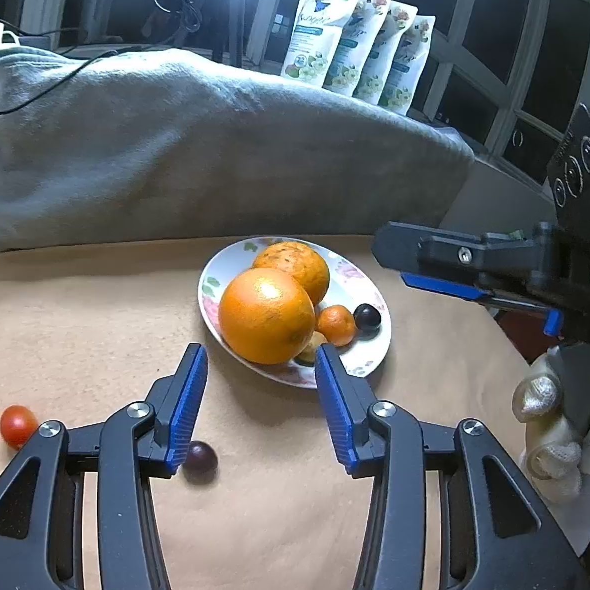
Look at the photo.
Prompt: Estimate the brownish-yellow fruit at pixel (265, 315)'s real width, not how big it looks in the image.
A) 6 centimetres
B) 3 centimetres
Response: A) 6 centimetres

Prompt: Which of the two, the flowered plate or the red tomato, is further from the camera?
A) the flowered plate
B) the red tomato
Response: A) the flowered plate

